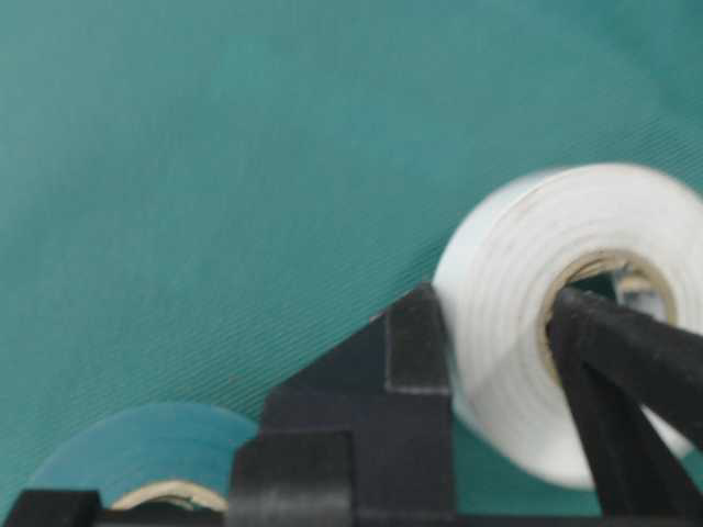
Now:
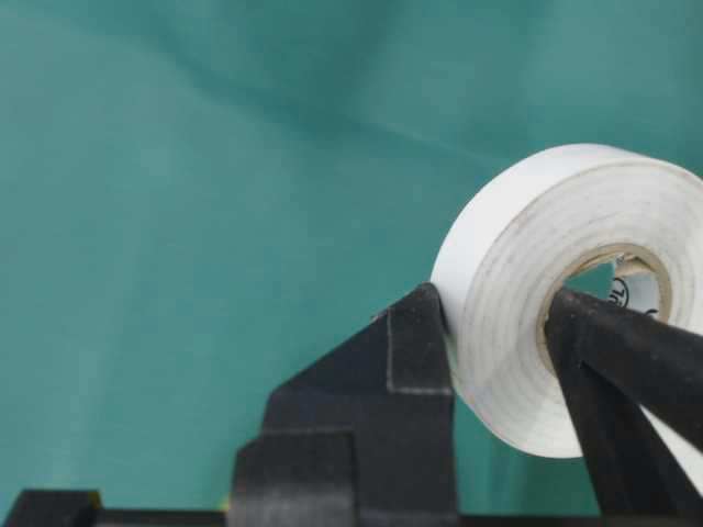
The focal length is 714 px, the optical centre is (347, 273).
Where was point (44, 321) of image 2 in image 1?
hidden
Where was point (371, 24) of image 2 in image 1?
out of view
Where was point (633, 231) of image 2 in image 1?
moved
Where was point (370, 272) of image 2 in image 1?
out of view
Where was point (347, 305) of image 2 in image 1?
out of view
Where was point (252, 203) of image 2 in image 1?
hidden
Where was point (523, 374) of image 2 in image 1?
moved
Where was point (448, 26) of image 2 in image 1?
out of view
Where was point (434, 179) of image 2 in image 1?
out of view
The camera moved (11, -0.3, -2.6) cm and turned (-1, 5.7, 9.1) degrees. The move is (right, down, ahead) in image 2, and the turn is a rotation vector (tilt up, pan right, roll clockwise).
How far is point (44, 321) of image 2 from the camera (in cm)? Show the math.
Match in image 1: hidden, so can't triangulate
Estimated depth ~ 21.9 cm
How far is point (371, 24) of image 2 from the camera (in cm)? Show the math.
Match in image 1: out of view, so can't triangulate
Estimated depth ~ 26.5 cm
